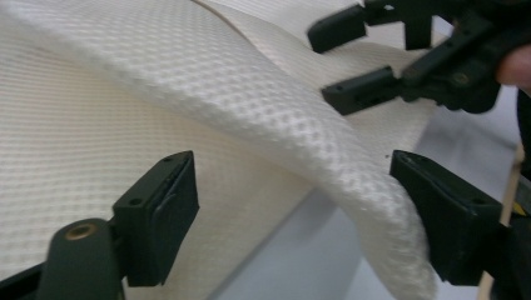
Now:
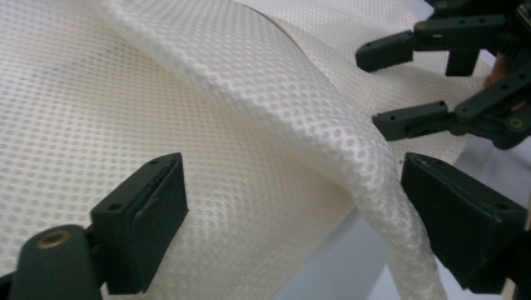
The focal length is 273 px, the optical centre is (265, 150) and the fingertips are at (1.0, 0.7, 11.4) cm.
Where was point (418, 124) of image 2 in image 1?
[368, 93]
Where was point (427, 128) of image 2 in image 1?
[376, 95]
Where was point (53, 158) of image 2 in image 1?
out of view
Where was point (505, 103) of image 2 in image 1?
[452, 62]
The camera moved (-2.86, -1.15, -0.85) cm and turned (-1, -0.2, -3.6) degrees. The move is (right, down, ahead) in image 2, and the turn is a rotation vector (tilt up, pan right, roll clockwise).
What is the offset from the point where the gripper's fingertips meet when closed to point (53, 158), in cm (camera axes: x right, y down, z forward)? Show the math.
Match in image 1: out of view, so can't triangulate
Depth by eye: about 12.3 cm
Right of the camera: about -9.7 cm
Down from the camera: about 0.4 cm
From the fingertips = (right, down, depth) - fingertips = (-9.7, 0.4, 12.3) - (1.0, 0.7, 11.4) = (-10.7, -0.3, 0.9) cm
Would the fingertips close on that exact spot? no
